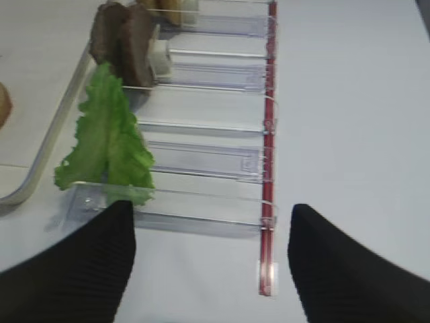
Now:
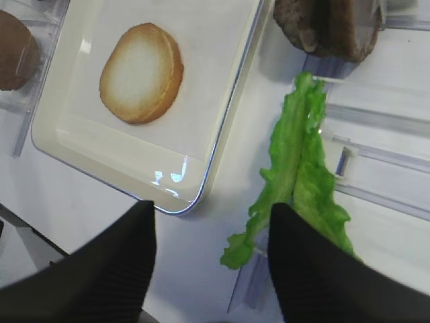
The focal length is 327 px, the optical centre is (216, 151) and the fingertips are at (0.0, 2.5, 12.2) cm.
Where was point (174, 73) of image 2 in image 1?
[3, 105]
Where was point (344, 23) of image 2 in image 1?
[129, 55]
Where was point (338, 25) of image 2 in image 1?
[126, 56]
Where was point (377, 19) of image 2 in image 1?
[150, 74]
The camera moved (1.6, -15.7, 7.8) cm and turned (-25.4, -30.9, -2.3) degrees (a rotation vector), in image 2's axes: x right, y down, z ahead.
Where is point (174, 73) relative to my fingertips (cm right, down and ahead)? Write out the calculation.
Match in image 1: (3, 105)
Lens distortion: small
With the camera's turn undone = (3, 105) rotated by (25.4, 30.9, 2.3) degrees = (195, -48)
Parallax in y = -48 - 73 = -121 px
Pixels from centre = -48 - 151 = -199 px
Depth = (focal length × move down - pixels from centre × move ahead) / parallax = (327 × (-15.7) - (-199) × 7.8) / (-121) = (-5133.9 - (-1552.2)) / (-121) = -3581.7 / (-121) = 29.6 cm
Right of the camera = (x - centre x) × depth / focal length = (174 - 216) × 29.6 / 327 = -3.8 cm
Down from the camera = (y - centre y) × depth / focal length = (73 - 151) × 29.6 / 327 = -7.1 cm
From the fingertips = (right, down, depth) - fingertips = (-3.8, -7.1, 29.6) - (0.0, 2.5, 12.2) = (-3.8, -9.6, 17.4) cm
If I closed now, would that point be between the fingertips? no
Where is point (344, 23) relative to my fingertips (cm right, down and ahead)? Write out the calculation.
Match in image 1: (129, 55)
Lens distortion: small
With the camera's turn undone = (129, 55) rotated by (25.4, 30.9, 2.3) degrees = (323, -147)
Parallax in y = -147 - 23 = -170 px
Pixels from centre = -147 - 151 = -298 px
Depth = (focal length × move down - pixels from centre × move ahead) / parallax = (327 × (-15.7) - (-298) × 7.8) / (-170) = (-5133.9 - (-2324.4)) / (-170) = -2809.5 / (-170) = 16.5 cm
Right of the camera = (x - centre x) × depth / focal length = (344 - 216) × 16.5 / 327 = 6.5 cm
Down from the camera = (y - centre y) × depth / focal length = (23 - 151) × 16.5 / 327 = -6.5 cm
From the fingertips = (right, down, depth) - fingertips = (6.5, -6.5, 16.5) - (0.0, 2.5, 12.2) = (6.5, -9.0, 4.3) cm
If I closed now, would that point be between the fingertips? no
